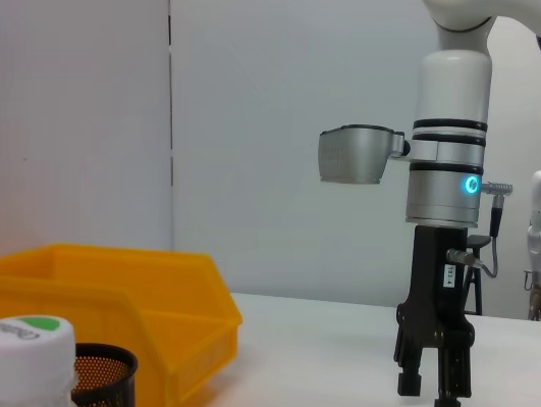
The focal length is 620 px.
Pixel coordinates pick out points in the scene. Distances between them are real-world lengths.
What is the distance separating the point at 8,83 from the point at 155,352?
1.012ft

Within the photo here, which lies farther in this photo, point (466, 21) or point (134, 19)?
point (134, 19)

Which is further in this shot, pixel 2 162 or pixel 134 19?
pixel 134 19

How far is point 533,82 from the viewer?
2.354 meters

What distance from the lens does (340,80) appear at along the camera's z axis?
874mm

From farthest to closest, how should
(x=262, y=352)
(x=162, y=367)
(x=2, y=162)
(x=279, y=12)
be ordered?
(x=279, y=12), (x=262, y=352), (x=2, y=162), (x=162, y=367)

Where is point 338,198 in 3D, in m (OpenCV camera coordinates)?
(0.098, -0.007, 0.892)

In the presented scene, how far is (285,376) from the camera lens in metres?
0.610

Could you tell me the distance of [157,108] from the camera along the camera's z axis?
90.1cm

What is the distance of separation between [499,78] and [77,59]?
203.2 centimetres

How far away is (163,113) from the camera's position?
36.20 inches

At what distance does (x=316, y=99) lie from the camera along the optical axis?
0.885 meters

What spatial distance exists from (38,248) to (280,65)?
0.432 metres

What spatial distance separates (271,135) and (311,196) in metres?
0.107

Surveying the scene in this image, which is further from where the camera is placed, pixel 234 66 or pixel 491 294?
pixel 491 294

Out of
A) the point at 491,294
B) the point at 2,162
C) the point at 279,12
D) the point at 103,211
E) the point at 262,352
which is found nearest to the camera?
the point at 2,162

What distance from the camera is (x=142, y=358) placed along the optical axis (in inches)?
18.92

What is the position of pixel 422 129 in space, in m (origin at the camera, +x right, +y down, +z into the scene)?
(0.116, -0.057, 0.476)

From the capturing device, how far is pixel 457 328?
462 millimetres

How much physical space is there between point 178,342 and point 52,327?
417 millimetres

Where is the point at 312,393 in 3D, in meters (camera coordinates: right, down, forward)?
(0.039, 0.175, 0.571)

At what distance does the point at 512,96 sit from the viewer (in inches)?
93.79

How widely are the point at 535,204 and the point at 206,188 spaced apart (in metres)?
1.621
